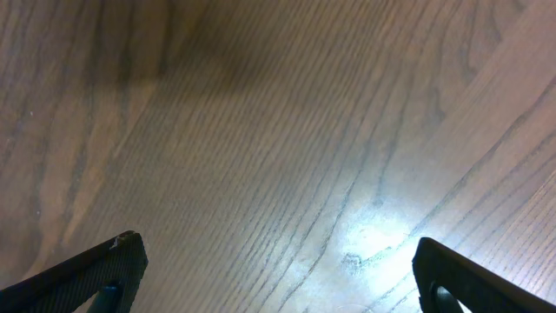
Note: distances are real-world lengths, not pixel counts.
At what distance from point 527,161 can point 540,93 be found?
49mm

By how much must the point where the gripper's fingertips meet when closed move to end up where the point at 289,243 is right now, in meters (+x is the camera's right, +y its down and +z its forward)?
(0.011, 0.030, 0.114)

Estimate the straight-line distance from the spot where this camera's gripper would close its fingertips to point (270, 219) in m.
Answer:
0.11

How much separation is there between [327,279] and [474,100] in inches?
6.66

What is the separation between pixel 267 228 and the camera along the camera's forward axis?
0.675ft

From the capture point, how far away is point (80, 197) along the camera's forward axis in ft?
0.64

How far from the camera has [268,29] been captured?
18.1 centimetres

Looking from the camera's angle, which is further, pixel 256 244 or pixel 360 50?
pixel 256 244

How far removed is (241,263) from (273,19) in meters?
0.17

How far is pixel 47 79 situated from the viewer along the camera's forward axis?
0.18 m

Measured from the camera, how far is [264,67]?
185 mm

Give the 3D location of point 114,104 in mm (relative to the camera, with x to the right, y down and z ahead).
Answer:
(-106, -33, 185)

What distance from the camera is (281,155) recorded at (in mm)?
197

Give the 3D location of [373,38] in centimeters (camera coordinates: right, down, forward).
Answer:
(6.5, -7.7, 18.6)

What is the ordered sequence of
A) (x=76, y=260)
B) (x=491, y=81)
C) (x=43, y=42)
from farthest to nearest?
(x=491, y=81), (x=43, y=42), (x=76, y=260)

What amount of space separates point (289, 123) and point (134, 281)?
13.3cm

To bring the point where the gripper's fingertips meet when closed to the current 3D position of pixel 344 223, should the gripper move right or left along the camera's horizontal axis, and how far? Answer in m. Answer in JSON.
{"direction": "right", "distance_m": 0.051}

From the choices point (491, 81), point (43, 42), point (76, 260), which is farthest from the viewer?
point (491, 81)

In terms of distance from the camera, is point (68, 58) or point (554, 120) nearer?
point (68, 58)

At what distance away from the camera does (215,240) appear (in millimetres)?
205

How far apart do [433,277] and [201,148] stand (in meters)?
0.15

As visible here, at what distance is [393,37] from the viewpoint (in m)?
0.19

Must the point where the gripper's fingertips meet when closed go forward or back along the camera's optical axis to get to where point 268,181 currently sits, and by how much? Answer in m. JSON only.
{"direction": "forward", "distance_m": 0.105}

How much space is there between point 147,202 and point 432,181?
20.6 cm

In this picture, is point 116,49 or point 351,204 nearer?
point 116,49

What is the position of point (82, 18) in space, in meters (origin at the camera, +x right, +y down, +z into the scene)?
(-0.121, -0.085, 0.174)

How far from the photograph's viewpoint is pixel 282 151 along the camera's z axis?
0.20 meters
